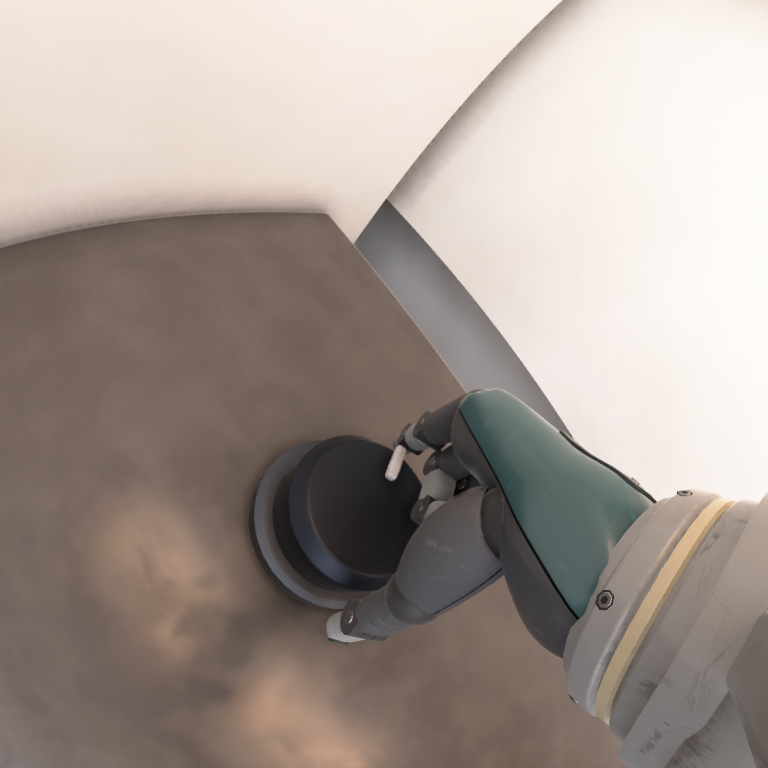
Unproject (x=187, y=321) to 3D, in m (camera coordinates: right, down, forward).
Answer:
(-0.138, -0.044, 0.221)

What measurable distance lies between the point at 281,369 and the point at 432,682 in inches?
9.63

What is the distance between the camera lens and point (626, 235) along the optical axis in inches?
12.77

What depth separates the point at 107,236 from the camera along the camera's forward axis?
208 mm

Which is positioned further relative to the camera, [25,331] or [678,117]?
[678,117]

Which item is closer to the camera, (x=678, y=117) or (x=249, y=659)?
(x=249, y=659)

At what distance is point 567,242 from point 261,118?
363 millimetres

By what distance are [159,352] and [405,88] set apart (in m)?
0.345

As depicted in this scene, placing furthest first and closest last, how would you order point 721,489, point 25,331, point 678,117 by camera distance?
point 721,489
point 678,117
point 25,331

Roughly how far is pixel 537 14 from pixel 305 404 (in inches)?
19.81

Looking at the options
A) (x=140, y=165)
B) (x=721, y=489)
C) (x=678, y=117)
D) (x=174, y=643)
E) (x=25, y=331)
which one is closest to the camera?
(x=174, y=643)

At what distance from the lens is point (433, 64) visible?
0.863ft

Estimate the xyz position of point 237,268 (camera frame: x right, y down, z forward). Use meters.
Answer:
(-0.124, -0.098, 0.273)

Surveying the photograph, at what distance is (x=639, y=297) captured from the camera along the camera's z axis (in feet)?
1.109

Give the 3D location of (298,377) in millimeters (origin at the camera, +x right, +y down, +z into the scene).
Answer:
(-62, -5, 253)

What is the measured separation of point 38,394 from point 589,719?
21.51 inches

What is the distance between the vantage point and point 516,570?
0.072m

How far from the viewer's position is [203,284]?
24.4cm

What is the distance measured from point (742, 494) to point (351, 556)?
0.525 metres

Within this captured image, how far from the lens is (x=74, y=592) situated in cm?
10.3

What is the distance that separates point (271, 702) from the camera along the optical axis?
4.97 inches

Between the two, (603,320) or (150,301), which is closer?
(150,301)

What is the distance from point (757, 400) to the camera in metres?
0.261
